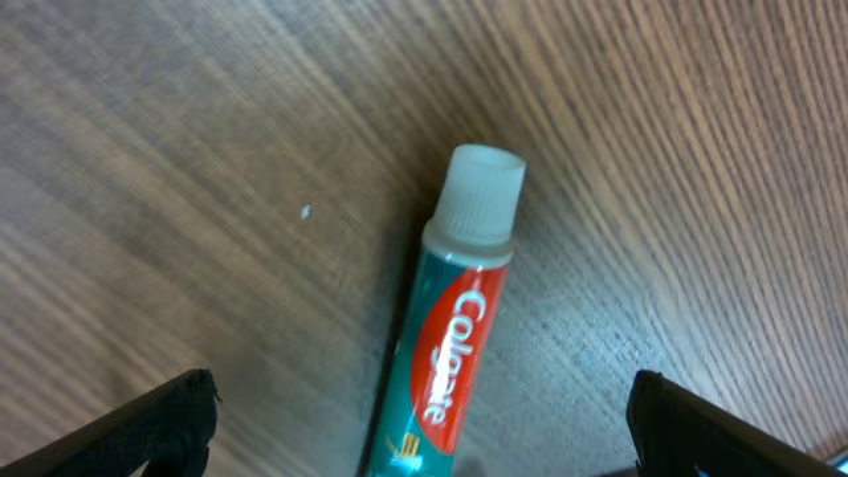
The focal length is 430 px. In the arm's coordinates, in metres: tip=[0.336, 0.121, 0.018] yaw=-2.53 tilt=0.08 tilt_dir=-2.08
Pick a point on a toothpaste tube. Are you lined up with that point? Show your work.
Toothpaste tube: at (453, 333)
Spot straight below the gripper: (416, 351)
Error right in the picture ≈ 0.009 m
Error up in the picture ≈ 0.007 m
Picture right, in the arm's axes = (cos(yaw), sin(yaw)) = (cos(-2.53), sin(-2.53)) = (-0.819, -0.574)
Picture up, in the arm's axes = (-sin(yaw), cos(yaw)) = (0.574, -0.819)
Move = error right × picture right + error up × picture up = 0.009 × (-0.819, -0.574) + 0.007 × (0.574, -0.819) = (-0.003, -0.011) m
Target = tip + move = (0.336, 0.121) + (-0.003, -0.011) = (0.333, 0.110) m
Distance to move = √((-0.003)² + (-0.011)²) = 0.011 m
Lined up (within 0.02 m)? 0.011 < 0.02, so yes
